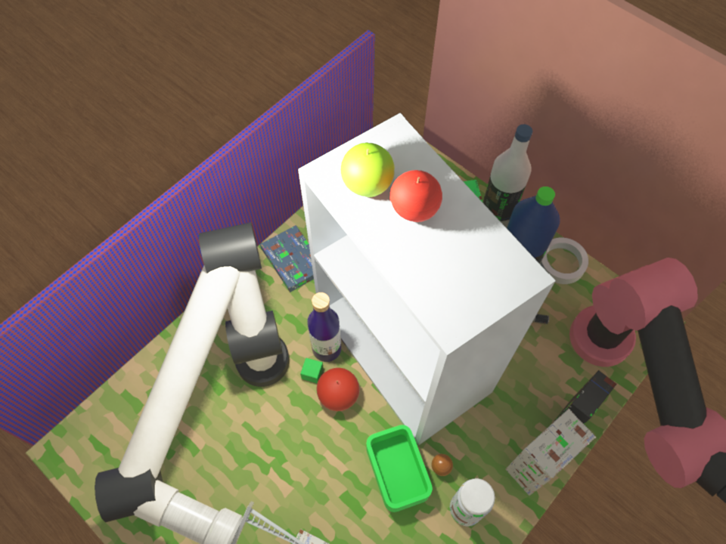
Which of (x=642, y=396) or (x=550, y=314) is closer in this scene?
(x=550, y=314)

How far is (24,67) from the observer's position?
2.843 meters

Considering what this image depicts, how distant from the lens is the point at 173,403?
3.607ft

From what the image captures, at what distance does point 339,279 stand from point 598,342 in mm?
548

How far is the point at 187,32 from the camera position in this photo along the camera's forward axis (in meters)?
2.939

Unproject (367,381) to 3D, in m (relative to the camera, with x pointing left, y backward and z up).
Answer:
(-0.008, -1.349, -0.220)

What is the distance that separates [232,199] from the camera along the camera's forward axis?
4.814ft

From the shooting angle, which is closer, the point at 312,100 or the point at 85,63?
the point at 312,100

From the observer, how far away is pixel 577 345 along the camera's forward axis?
53.45 inches

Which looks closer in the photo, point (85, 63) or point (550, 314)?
point (550, 314)

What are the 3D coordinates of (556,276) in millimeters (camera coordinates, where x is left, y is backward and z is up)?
(-410, -1433, -10)

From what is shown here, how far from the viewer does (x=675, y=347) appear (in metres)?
1.099

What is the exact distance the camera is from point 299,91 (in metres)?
1.420

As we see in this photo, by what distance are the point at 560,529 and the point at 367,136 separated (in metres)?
1.502

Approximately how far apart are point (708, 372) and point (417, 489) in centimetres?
143.0

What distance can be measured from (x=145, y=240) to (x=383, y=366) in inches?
20.85

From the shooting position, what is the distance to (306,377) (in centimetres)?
133.0
